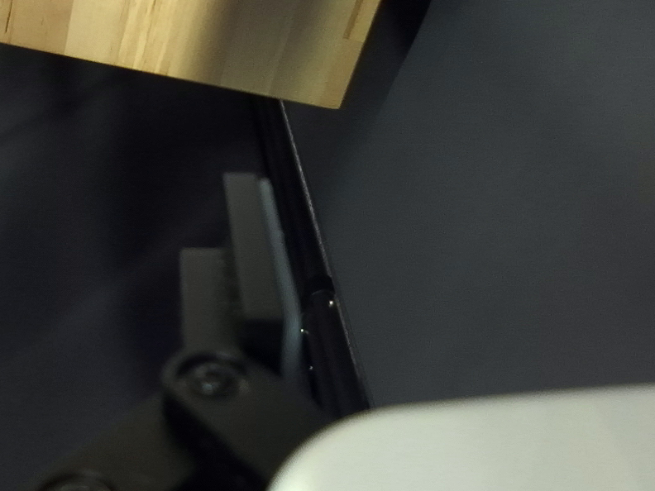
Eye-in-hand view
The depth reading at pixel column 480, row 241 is 60.7 centimetres.
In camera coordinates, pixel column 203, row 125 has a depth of 89.0 centimetres.
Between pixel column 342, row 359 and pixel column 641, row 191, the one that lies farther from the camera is pixel column 342, row 359.
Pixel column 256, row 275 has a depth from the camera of 11.6 centimetres.
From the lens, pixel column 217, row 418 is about 9.8 centimetres away.
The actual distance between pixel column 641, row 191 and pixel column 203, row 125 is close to 50.4 centimetres.
